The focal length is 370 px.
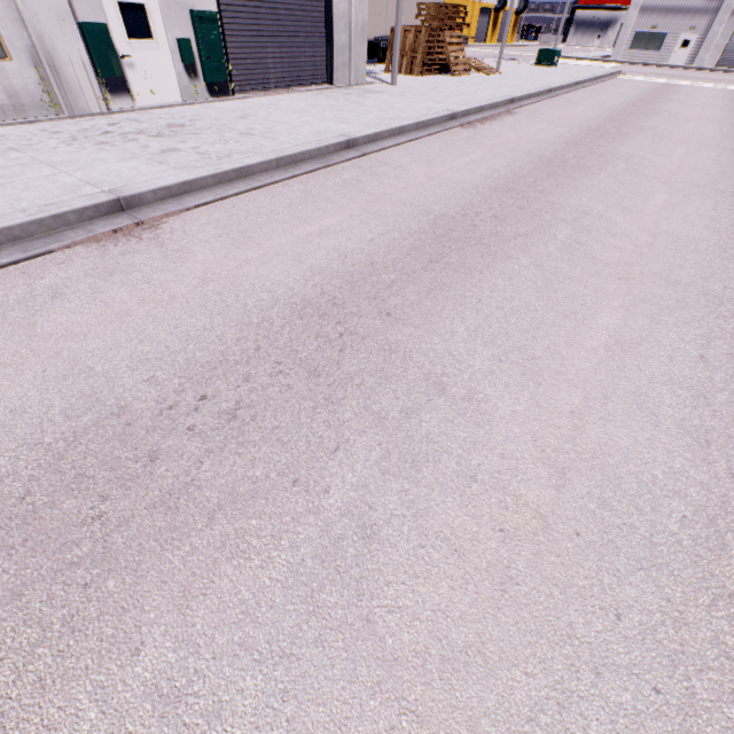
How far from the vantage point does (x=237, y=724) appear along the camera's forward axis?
59.3 inches

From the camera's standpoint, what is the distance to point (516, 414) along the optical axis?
2.79 m

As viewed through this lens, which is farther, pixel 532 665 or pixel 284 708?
pixel 532 665

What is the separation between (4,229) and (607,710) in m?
6.51

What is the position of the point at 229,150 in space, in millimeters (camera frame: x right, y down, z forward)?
(-2554, -4029, 6840)

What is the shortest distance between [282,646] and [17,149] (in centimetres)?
885

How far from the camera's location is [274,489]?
7.42 ft

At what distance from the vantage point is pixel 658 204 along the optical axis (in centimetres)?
646

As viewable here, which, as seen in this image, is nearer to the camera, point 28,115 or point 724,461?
point 724,461

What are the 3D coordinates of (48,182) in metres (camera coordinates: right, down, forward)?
(-4.52, -2.61, 5.21)

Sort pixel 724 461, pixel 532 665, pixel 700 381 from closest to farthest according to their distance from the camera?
pixel 532 665 < pixel 724 461 < pixel 700 381

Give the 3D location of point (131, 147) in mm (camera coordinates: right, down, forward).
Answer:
(-4317, -4023, 6723)

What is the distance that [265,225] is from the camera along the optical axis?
511 centimetres

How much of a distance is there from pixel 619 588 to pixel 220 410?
267 cm

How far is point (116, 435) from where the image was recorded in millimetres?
2498

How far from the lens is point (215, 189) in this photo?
5852 mm

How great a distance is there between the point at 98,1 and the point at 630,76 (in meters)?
35.1

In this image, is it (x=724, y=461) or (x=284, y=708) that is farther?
(x=724, y=461)

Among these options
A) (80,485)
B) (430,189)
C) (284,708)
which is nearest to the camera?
(284,708)

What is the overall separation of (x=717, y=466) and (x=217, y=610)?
10.7 feet

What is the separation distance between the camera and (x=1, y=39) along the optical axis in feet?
25.0

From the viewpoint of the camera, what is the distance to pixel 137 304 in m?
3.61

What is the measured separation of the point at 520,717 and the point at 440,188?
22.7ft
